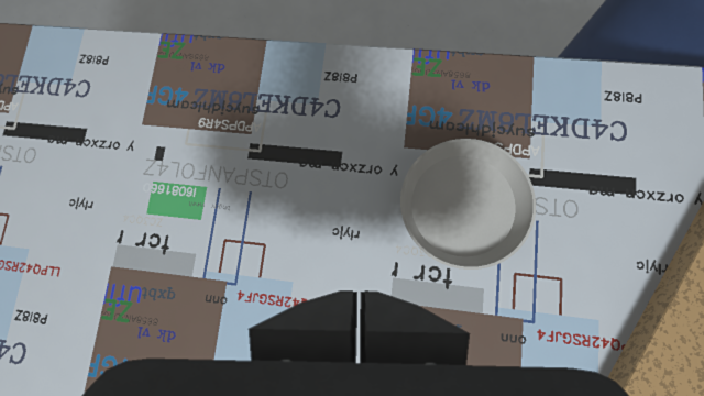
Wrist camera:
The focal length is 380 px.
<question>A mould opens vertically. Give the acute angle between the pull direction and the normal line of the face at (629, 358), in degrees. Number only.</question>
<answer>90</answer>
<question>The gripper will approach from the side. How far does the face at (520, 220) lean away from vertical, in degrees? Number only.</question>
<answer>29</answer>
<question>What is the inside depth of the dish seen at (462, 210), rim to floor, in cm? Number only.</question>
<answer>1.0</answer>
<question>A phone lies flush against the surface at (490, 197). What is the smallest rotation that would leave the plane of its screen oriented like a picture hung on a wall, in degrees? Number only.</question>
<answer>90</answer>
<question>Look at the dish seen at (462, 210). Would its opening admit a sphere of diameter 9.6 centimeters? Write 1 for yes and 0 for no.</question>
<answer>0</answer>
